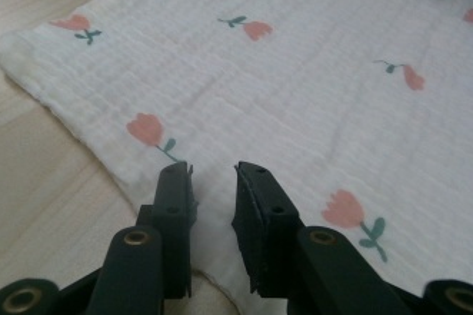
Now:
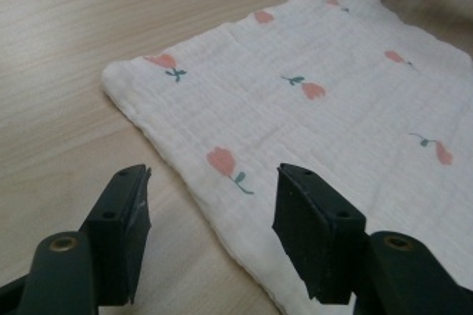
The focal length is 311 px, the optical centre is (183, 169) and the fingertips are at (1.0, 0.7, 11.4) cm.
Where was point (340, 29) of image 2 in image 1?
out of view
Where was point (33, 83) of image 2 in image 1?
out of view
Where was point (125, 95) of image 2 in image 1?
[26, 70]
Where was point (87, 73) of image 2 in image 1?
out of view
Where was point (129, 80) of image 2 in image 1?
[29, 52]
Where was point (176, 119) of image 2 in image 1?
[89, 89]
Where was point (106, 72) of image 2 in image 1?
out of view
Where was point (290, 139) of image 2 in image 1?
[230, 90]
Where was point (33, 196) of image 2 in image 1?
out of view
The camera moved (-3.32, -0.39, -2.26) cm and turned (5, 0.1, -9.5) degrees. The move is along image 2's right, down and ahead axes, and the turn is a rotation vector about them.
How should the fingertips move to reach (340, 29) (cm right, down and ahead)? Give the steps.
In image 1: out of view, so can't triangulate
Depth by eye: about 25.7 cm
Right of the camera: about 13.2 cm
Down from the camera: about -11.7 cm
Offset = (right, down, depth) - fingertips = (13.2, -11.7, 25.7) - (1.0, 0.7, 11.4) = (12.2, -12.4, 14.3) cm
Is that point where the fingertips would close? no
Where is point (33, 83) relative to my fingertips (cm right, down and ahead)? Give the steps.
In image 1: out of view, so can't triangulate
Depth by eye: about 16.3 cm
Right of the camera = (x - centre x) * depth / focal length = (33 - 183) * 16.3 / 311 = -7.9 cm
Down from the camera = (y - centre y) * depth / focal length = (83 - 169) * 16.3 / 311 = -4.5 cm
Offset = (right, down, depth) - fingertips = (-7.9, -4.5, 16.3) - (1.0, 0.7, 11.4) = (-8.9, -5.2, 4.9) cm
Is that point where the fingertips would close? no
